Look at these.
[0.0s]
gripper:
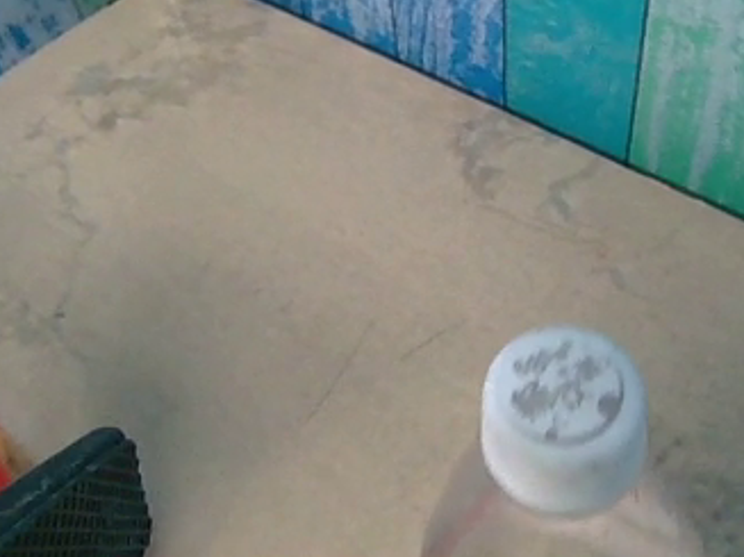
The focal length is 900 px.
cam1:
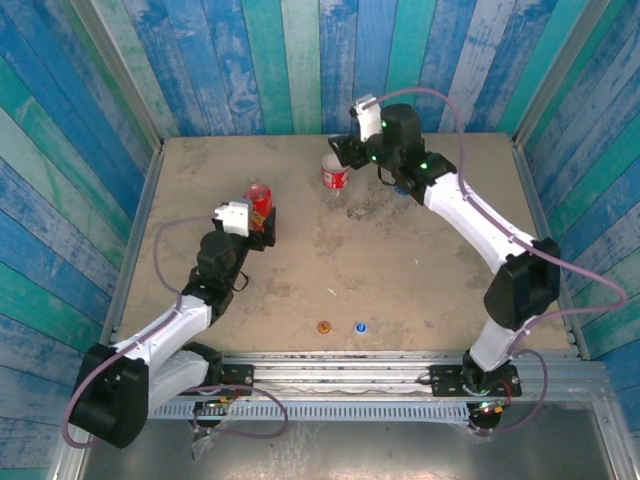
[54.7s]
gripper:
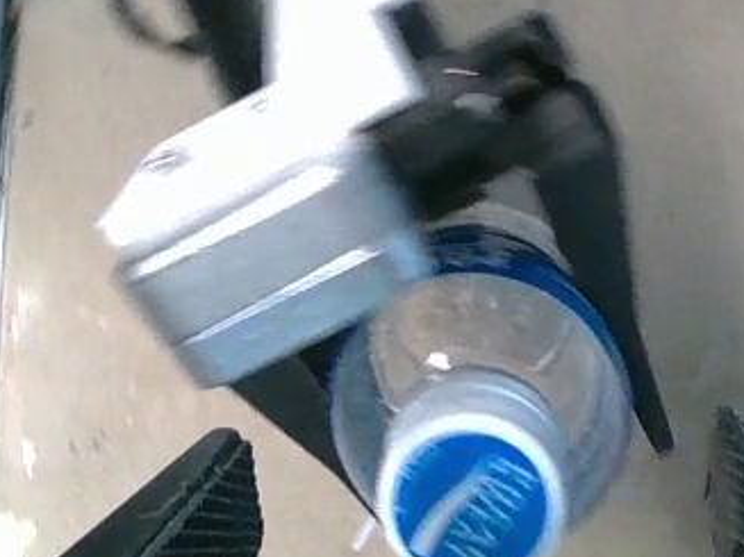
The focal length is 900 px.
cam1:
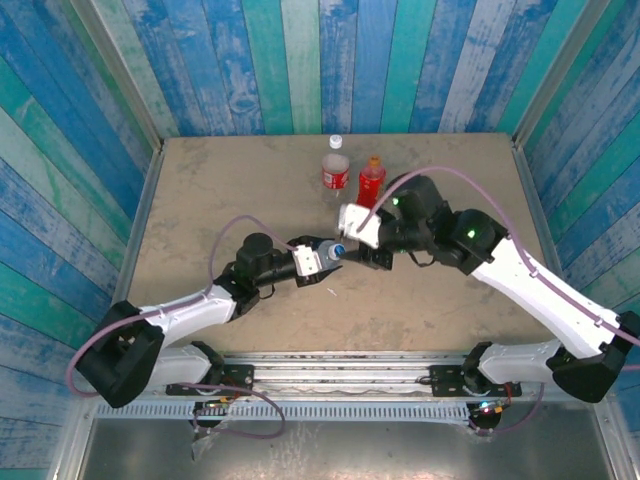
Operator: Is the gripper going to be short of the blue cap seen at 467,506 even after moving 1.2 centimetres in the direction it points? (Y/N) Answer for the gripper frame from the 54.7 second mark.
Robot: Y
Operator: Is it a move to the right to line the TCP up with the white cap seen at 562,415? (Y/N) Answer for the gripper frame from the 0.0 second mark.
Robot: Y
